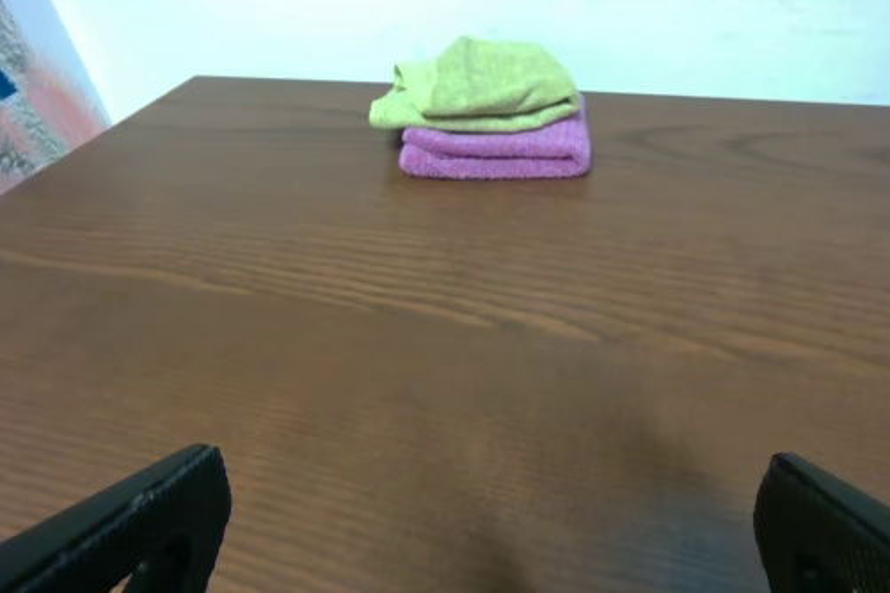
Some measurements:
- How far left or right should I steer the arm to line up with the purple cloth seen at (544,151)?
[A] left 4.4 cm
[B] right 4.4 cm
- B
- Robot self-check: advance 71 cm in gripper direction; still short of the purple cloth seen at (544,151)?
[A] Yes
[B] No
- B
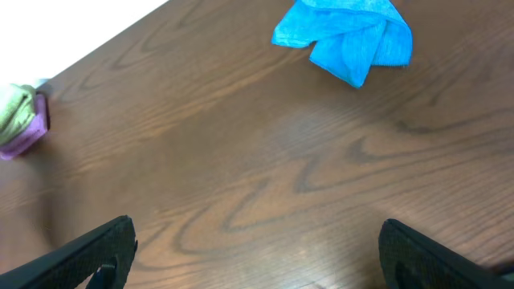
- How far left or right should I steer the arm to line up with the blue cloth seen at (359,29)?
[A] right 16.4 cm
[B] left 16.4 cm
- A
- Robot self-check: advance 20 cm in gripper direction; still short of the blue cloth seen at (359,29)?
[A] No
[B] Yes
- B
